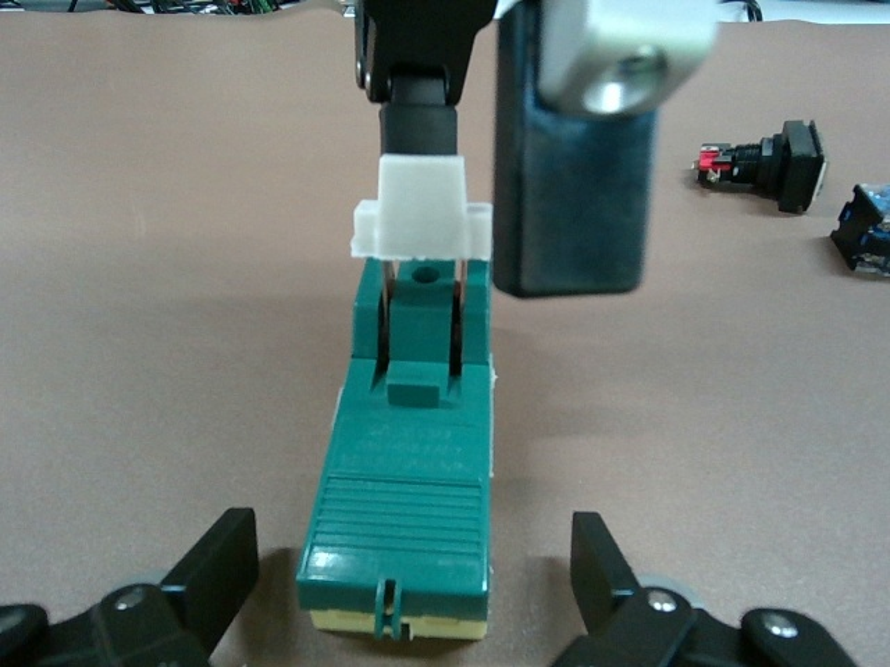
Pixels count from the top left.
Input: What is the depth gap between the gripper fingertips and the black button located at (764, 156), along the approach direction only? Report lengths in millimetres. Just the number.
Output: 149
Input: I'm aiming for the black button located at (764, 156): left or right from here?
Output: right
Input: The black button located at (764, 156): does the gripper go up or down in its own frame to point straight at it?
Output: up
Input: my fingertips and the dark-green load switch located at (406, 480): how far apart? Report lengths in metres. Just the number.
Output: 0.039
